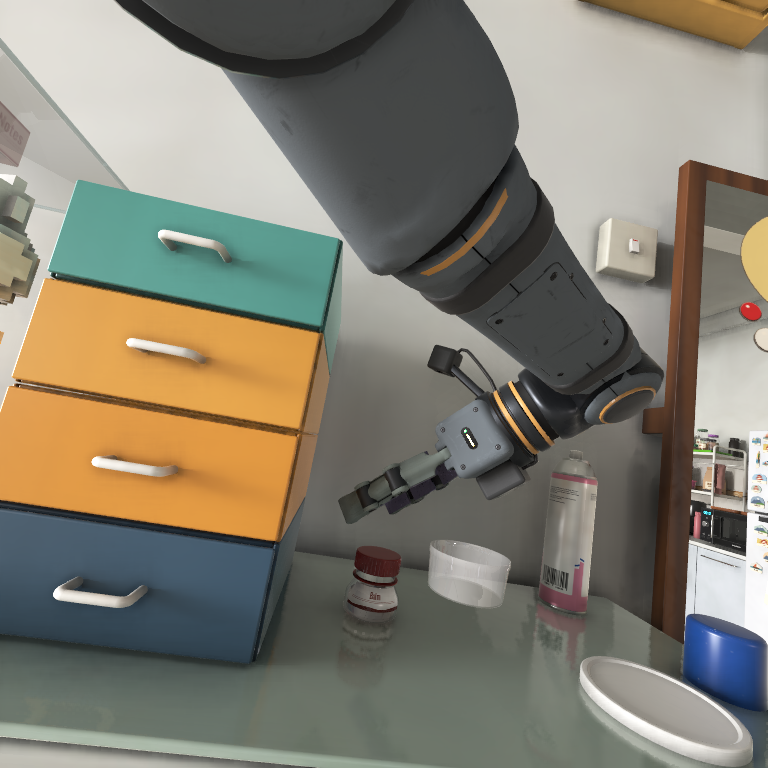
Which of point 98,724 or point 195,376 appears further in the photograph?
point 195,376

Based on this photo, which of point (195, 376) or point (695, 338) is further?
point (695, 338)

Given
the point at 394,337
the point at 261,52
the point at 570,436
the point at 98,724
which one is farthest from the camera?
the point at 394,337

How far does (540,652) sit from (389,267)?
1.226 ft

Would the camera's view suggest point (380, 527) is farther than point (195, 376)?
Yes

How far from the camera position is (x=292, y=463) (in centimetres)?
27.1

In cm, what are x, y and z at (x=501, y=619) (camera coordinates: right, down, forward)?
(12.4, 24.8, 40.3)

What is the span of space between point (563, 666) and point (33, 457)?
0.44 m

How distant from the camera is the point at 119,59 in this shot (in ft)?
1.91

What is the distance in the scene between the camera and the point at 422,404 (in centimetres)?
56.4

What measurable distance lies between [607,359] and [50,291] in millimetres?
380

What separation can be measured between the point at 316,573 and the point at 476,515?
241 millimetres

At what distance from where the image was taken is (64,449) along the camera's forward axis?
0.26 metres

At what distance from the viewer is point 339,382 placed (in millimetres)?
554

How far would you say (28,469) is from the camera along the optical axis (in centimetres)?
25.0

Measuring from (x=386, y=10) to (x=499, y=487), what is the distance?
293 millimetres

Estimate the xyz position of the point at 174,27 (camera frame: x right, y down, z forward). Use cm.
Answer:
(-4.6, -7.8, 8.4)

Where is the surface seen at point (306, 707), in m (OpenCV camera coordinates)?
(-0.045, 0.190, 0.224)

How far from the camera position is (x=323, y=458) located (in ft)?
1.76

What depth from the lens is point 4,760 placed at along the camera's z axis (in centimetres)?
17.6

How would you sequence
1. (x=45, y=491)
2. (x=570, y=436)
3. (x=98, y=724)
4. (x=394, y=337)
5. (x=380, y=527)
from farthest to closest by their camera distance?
(x=394, y=337) → (x=380, y=527) → (x=570, y=436) → (x=45, y=491) → (x=98, y=724)

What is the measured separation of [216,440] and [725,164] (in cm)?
95.4

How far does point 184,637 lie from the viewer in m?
0.25
